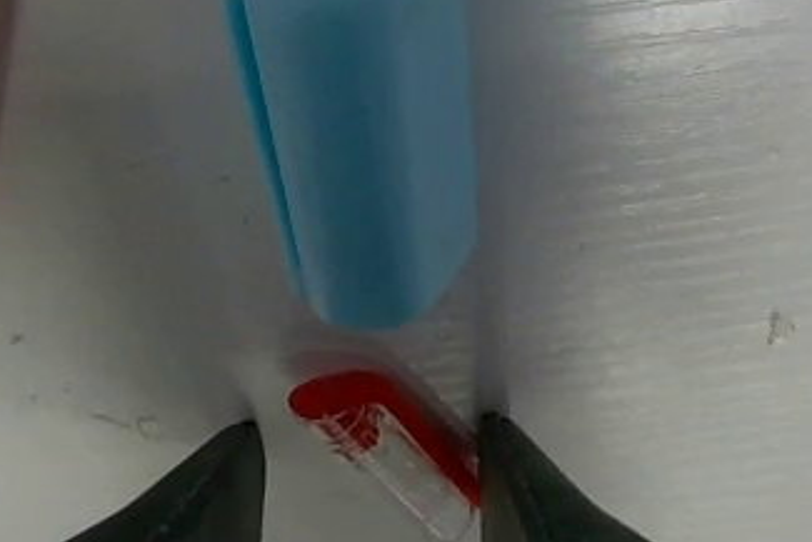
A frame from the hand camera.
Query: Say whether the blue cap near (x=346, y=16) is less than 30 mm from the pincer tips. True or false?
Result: false
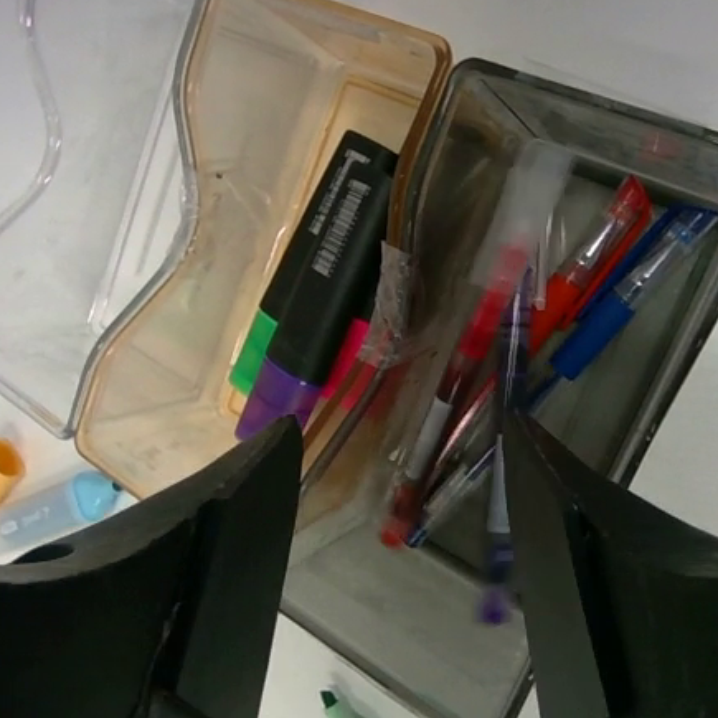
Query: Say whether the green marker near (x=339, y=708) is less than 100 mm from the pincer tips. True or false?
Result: false
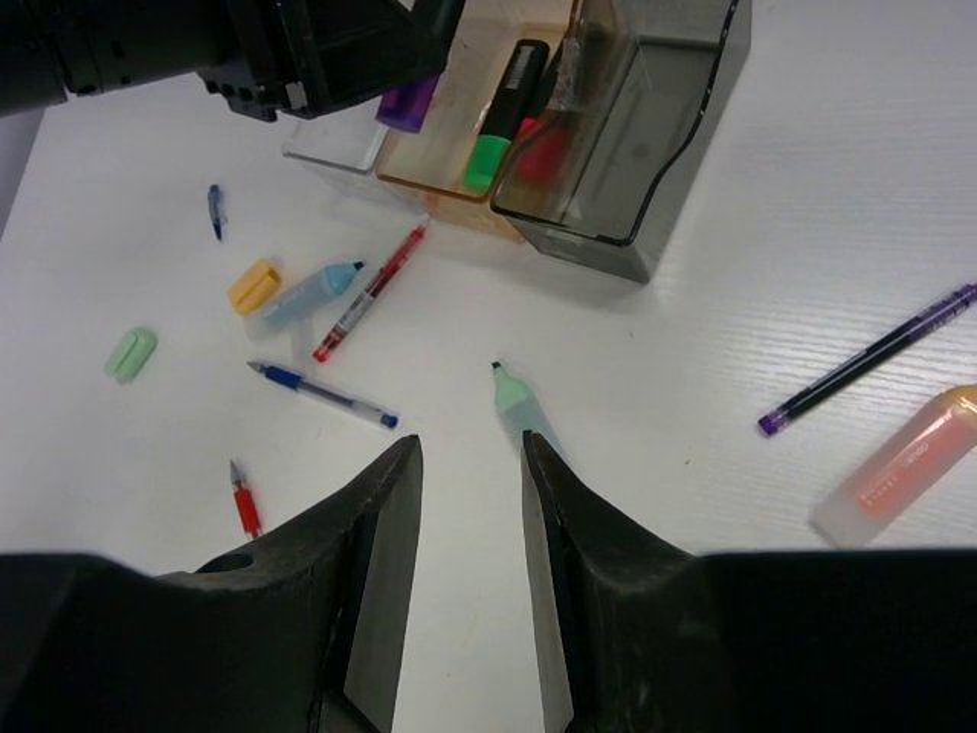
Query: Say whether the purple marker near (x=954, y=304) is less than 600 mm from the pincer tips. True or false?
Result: true
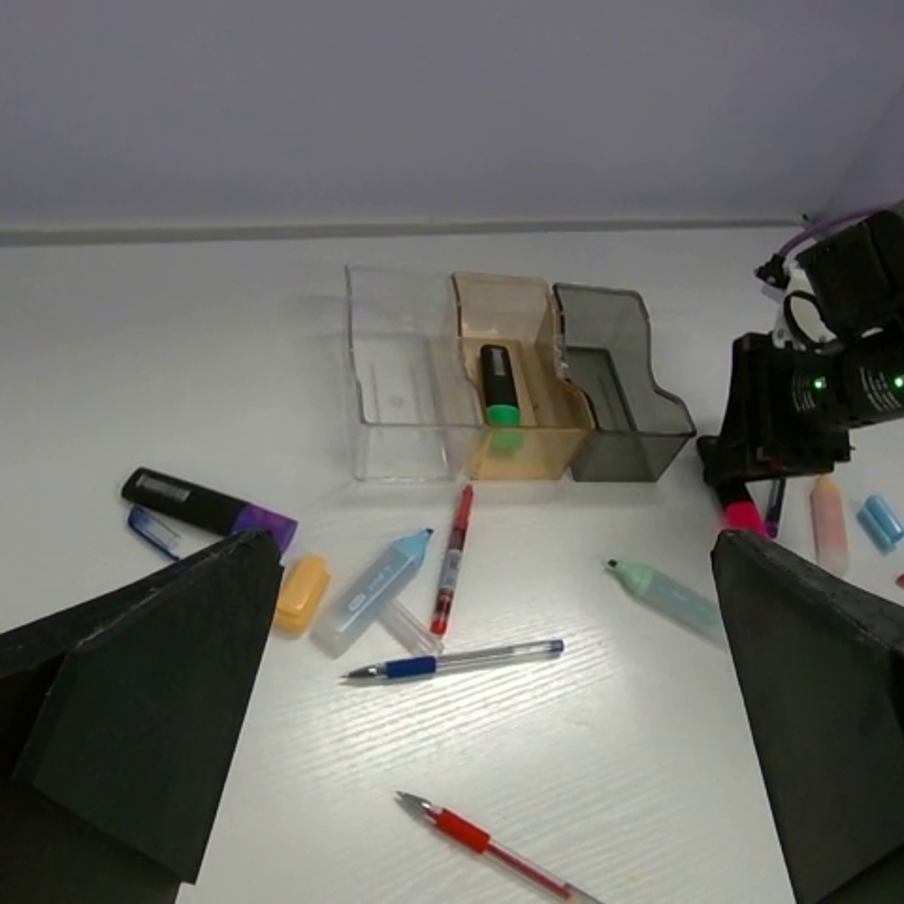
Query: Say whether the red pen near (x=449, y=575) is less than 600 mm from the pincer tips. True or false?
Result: true
